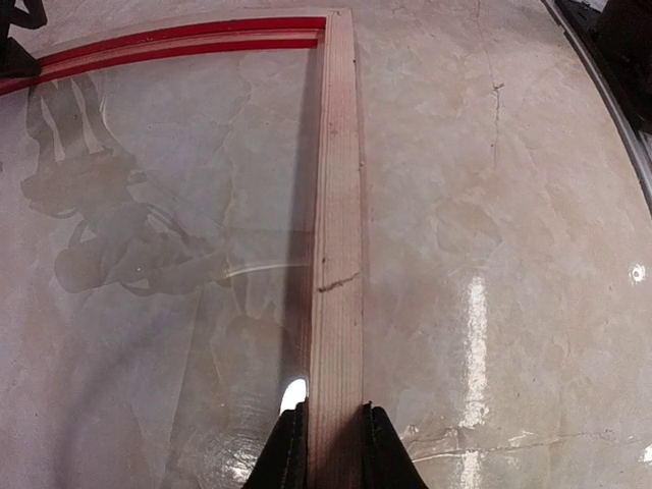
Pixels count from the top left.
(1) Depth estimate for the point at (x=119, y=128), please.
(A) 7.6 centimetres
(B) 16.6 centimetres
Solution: B
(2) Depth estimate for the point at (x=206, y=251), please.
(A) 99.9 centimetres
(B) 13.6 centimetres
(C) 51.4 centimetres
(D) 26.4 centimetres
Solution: B
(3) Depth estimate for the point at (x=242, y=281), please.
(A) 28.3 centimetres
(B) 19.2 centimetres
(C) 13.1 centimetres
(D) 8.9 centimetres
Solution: C
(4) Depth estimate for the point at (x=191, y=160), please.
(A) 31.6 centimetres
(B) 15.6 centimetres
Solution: B
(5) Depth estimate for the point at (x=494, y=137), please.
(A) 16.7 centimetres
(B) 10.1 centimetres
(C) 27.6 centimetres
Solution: A
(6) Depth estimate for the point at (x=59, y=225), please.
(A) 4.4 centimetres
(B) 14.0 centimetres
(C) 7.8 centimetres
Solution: B
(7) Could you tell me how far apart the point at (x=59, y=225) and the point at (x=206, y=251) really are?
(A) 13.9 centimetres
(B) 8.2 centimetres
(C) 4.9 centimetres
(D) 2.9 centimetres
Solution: B
